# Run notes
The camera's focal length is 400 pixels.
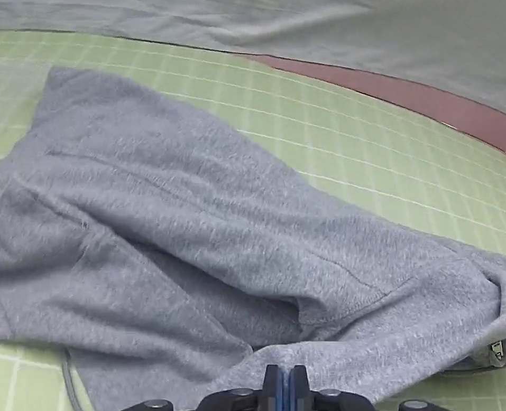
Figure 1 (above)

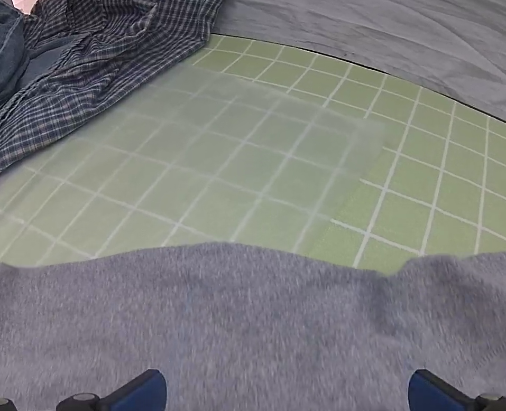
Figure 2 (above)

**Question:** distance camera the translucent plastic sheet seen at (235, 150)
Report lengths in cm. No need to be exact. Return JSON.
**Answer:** {"value_cm": 31}

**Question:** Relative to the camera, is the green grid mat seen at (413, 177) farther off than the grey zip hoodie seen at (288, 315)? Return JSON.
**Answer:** {"value": true}

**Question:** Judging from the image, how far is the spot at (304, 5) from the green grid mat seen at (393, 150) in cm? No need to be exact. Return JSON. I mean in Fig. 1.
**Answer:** {"value_cm": 24}

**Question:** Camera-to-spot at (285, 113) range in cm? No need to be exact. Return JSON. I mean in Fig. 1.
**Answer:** {"value_cm": 49}

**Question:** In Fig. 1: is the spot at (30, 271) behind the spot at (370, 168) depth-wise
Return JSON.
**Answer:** {"value": false}

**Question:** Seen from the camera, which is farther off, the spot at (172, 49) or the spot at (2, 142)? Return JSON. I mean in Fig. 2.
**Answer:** {"value": "spot at (172, 49)"}

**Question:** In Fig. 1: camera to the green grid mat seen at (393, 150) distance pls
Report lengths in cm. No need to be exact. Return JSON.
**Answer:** {"value_cm": 50}

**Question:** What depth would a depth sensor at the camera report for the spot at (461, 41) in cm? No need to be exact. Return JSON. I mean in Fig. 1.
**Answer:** {"value_cm": 53}

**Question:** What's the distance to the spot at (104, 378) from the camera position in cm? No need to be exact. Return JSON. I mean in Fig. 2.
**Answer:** {"value_cm": 19}

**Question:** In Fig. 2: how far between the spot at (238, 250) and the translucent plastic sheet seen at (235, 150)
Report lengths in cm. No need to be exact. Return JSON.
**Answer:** {"value_cm": 10}

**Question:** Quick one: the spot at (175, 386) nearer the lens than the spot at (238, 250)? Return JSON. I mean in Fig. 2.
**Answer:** {"value": true}

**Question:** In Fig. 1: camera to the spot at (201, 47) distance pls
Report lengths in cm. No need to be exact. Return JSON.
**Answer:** {"value_cm": 54}

